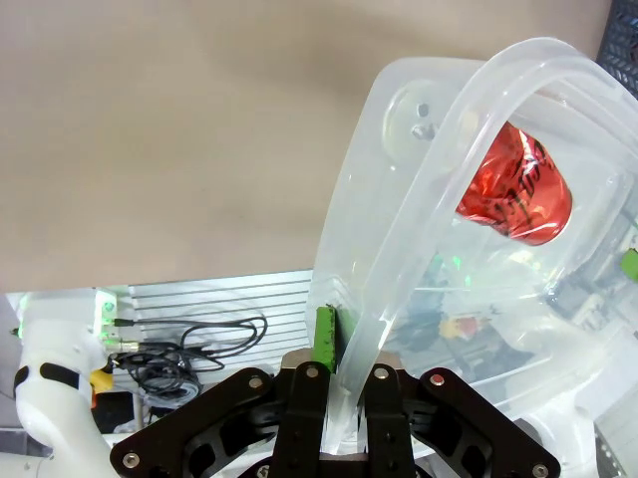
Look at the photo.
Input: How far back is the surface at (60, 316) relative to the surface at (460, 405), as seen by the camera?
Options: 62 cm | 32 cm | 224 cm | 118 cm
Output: 32 cm
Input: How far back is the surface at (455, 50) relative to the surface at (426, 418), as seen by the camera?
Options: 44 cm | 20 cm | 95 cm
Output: 20 cm
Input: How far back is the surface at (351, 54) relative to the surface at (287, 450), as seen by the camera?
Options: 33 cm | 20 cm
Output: 20 cm
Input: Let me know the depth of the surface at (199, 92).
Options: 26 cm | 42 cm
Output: 26 cm
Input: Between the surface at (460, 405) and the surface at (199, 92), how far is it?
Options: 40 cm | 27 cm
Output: 27 cm
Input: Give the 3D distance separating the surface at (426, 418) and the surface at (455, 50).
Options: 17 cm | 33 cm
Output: 33 cm
